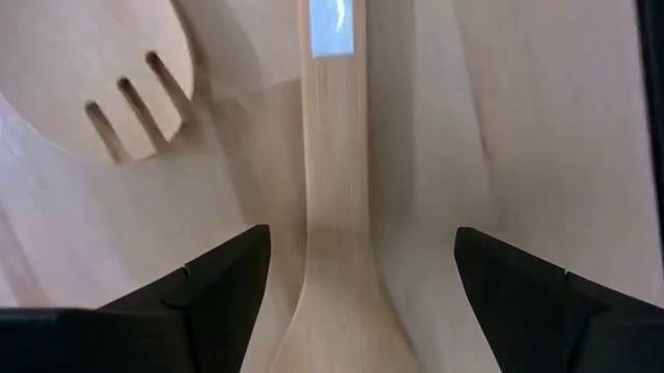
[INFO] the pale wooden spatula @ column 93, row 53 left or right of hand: left
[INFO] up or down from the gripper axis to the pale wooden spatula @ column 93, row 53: up
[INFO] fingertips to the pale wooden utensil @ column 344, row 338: 4 cm
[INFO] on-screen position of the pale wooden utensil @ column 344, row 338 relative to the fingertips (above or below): below
